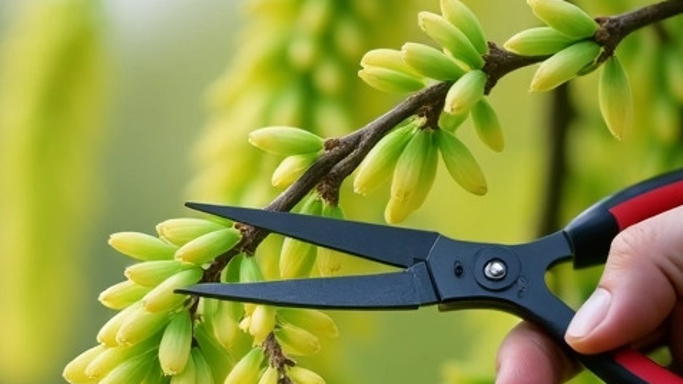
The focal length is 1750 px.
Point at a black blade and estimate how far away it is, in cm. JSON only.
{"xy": [331, 290], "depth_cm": 37.5}
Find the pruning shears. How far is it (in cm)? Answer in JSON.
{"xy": [589, 245], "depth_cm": 41.1}
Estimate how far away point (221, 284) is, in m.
0.37
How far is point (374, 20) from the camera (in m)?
0.49
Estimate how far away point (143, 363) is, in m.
0.36
